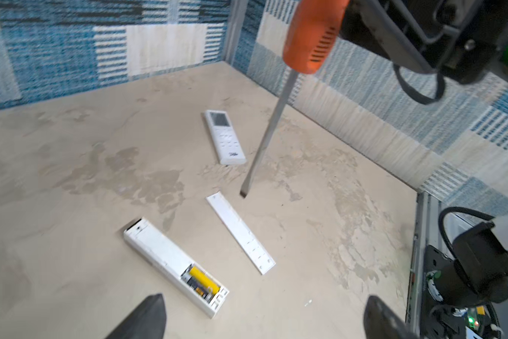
Q: What's the left-right, up-down, front-back correction to get the jaws on the orange-handled steel screwdriver at column 315, row 26 (cm)?
A: 2.4 right, 9.0 up, 6.0 forward
Q: Determine the axial distance between the fingertips and the yellow battery at column 195, row 272. I need it in cm. Leave out the unit.
A: 16.7
Q: I want to know how far the remote control is from the camera. I need it in cm. Leave out the unit.
A: 52.1
Q: What side-to-side motion aligns the claw with the yellow battery at column 195, row 272 (cm)?
A: 8.1 left
